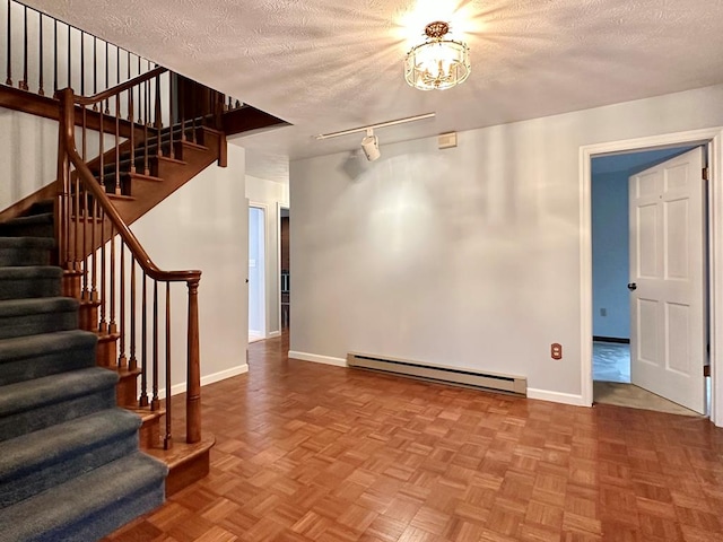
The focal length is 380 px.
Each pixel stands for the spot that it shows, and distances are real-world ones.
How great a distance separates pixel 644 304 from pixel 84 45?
5624mm

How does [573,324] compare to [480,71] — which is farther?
[573,324]

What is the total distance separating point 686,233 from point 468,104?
189 centimetres

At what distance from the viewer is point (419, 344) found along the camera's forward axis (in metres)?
3.70

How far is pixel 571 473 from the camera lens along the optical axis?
6.72 ft

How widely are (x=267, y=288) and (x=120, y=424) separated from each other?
3.74 meters

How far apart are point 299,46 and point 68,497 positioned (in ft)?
7.66

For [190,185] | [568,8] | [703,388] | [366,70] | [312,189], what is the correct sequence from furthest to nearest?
1. [312,189]
2. [190,185]
3. [703,388]
4. [366,70]
5. [568,8]

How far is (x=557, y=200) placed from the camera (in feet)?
10.0

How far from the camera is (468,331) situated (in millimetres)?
3439

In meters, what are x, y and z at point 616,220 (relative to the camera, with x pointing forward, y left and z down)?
(5.48, -3.64, -0.72)

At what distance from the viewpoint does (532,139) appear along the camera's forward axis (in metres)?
3.16

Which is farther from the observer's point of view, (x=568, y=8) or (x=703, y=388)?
(x=703, y=388)

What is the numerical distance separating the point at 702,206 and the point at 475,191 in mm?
1589

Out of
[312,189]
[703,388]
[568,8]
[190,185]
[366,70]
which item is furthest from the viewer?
[312,189]

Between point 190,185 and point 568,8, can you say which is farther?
point 190,185

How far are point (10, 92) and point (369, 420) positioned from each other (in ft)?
11.7

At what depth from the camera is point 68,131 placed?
7.92 feet

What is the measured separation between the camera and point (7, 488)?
1489mm

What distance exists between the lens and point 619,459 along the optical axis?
2191mm

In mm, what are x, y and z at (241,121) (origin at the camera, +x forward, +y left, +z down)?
(3473, 1087, -1353)

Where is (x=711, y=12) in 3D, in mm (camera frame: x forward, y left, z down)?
(1765, -1606, -1186)

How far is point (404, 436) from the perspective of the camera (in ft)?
8.21
